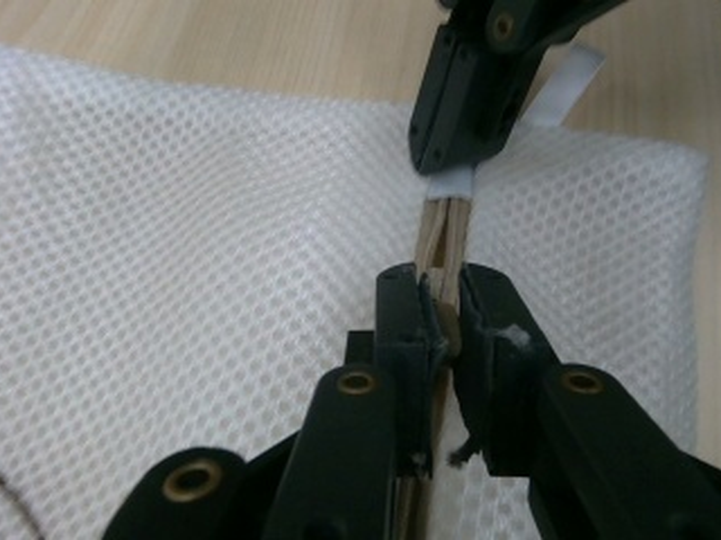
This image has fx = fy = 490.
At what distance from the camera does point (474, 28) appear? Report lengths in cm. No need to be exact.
Depth: 11 cm.
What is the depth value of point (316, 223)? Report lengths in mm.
Its depth is about 142 mm.
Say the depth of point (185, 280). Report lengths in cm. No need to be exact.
It's about 14 cm away.
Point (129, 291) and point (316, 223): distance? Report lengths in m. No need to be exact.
roughly 0.05 m
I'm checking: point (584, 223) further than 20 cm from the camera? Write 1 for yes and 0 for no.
0
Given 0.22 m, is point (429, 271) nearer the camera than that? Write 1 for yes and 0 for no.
1
